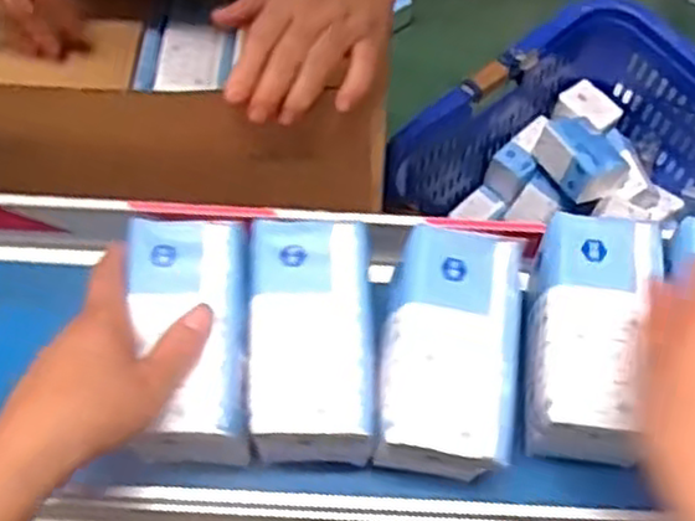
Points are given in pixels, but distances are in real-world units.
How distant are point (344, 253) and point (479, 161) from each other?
3.025 ft

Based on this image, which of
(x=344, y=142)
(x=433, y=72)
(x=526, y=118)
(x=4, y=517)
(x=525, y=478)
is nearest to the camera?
(x=4, y=517)

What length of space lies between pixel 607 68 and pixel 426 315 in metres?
0.952

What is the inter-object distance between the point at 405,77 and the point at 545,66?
0.310m

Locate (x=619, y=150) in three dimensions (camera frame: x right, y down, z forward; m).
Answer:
(0.414, -0.167, 1.308)

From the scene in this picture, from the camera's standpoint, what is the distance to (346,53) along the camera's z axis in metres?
0.536

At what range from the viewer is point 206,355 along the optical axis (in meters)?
0.442

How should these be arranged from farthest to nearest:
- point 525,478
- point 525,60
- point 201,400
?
1. point 525,60
2. point 525,478
3. point 201,400

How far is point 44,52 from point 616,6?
0.819 meters

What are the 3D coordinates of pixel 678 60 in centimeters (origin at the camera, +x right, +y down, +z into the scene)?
(44.9, -27.2, 116.8)

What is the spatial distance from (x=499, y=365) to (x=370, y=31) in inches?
9.09

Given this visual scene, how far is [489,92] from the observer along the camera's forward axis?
1.200 m

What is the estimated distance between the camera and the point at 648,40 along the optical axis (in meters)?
1.182

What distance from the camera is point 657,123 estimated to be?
1305 millimetres

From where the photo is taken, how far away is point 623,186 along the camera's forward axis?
1275 millimetres

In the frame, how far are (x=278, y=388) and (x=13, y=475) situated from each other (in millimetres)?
135

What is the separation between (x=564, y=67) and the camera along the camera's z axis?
128.2 centimetres

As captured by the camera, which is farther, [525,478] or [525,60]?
[525,60]

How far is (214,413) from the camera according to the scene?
0.429m

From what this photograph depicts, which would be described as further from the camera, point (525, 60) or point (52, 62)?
point (525, 60)

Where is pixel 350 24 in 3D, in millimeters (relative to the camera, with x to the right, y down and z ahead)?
(2, -147, 533)

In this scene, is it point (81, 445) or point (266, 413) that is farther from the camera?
point (266, 413)

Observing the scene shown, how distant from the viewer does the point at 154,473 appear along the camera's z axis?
504 millimetres
